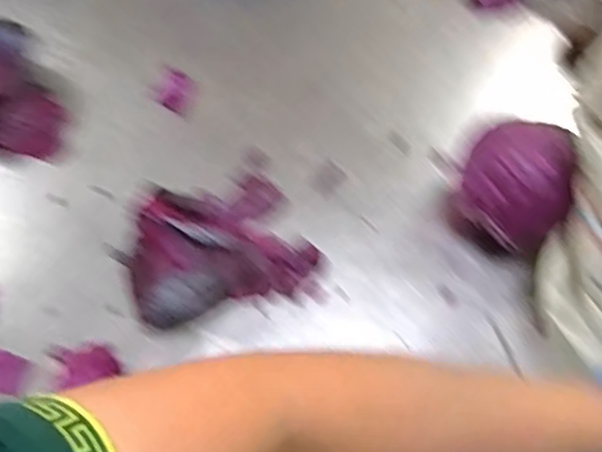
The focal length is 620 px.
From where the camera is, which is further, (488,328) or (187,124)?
(187,124)

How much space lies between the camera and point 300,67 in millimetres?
729

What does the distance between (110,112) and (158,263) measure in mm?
211

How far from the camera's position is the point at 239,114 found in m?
0.693

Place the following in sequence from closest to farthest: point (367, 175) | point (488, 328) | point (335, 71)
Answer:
point (488, 328) < point (367, 175) < point (335, 71)

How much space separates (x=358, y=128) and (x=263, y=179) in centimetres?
12.5

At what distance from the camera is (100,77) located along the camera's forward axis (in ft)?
2.288

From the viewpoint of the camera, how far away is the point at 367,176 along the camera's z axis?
640 millimetres

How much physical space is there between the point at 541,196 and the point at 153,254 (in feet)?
1.152

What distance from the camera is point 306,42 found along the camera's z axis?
743 millimetres

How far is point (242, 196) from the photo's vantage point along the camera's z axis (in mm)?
626

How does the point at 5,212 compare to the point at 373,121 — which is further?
the point at 373,121

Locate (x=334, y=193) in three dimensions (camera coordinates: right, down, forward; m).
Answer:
(0.034, -0.033, 0.631)

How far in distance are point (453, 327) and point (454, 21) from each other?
388 millimetres

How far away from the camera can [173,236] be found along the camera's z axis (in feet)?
1.886

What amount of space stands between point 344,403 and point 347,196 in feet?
1.178

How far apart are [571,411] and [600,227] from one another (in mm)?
199

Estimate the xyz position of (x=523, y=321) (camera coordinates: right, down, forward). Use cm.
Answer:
(20.5, 8.8, 56.8)

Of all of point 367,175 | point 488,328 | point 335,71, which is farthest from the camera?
point 335,71

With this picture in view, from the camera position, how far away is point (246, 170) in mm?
639

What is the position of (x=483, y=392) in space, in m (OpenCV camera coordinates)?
(0.097, 0.089, 0.328)

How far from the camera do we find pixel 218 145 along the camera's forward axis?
66.4 centimetres
